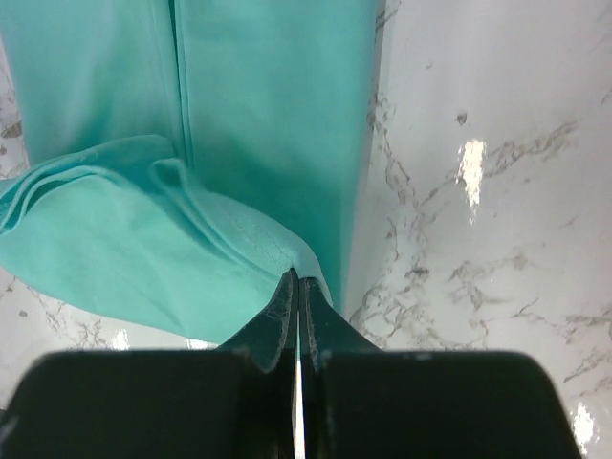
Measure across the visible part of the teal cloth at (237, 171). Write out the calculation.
Actual span ≈ 18.2 cm
Endpoints: (30, 171), (358, 171)
Span in pixels = 358 - 30 = 328 px
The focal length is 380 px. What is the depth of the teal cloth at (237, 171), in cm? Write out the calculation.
Depth = focal length * actual span / span in pixels = 380 * 18.2 / 328 = 21.1 cm
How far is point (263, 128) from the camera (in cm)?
19.4
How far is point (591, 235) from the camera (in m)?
0.170
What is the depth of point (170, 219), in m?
0.200
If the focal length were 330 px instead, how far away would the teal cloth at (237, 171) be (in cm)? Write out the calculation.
Depth = focal length * actual span / span in pixels = 330 * 18.2 / 328 = 18.3 cm
